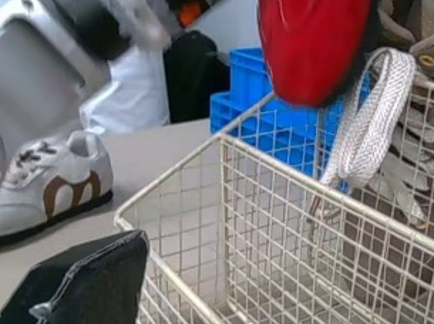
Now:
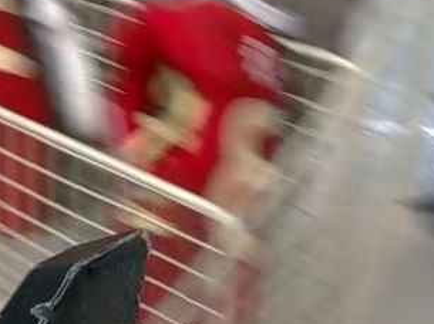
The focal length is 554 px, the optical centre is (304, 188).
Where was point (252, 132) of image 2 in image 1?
out of view
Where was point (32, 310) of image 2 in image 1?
on the gripper
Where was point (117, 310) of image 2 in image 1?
on the gripper
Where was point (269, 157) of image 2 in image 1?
out of view
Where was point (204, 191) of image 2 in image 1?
out of view
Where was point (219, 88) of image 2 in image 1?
out of view
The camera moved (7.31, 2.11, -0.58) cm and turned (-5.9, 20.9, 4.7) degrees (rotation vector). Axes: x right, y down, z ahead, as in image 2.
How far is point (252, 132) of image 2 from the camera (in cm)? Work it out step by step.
Match in image 1: out of view, so can't triangulate
Estimated depth ≈ 19.2 cm
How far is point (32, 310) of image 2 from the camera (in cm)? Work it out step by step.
Match in image 1: it moves with the camera, so can't triangulate
Estimated depth ≈ 6.6 cm
